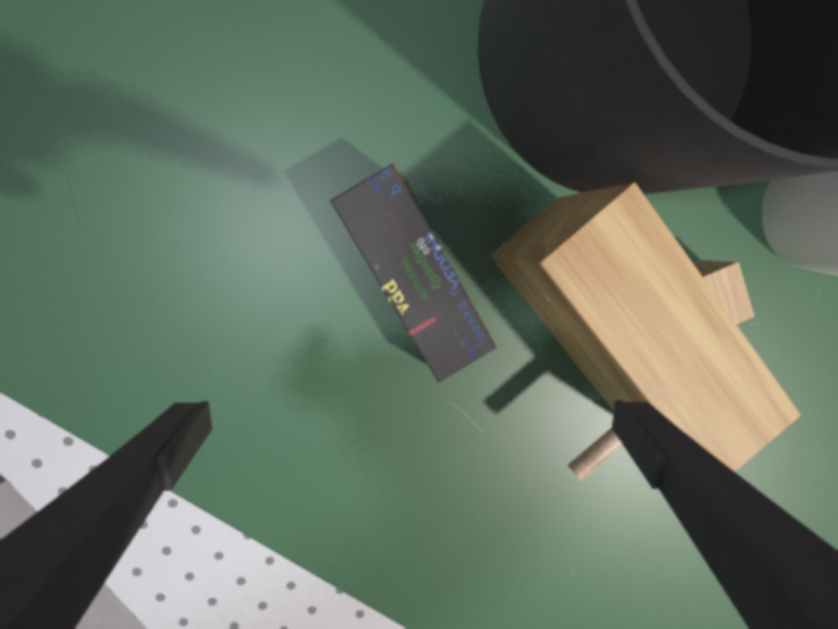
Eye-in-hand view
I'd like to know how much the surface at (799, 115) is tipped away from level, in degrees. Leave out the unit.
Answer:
89
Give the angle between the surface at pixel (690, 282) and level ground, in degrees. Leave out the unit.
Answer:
0
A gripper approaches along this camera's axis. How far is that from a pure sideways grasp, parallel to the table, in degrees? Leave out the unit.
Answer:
79
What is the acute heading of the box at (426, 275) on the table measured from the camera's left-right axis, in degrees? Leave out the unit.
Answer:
60
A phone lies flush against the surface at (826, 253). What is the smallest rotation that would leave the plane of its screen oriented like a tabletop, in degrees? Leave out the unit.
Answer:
89
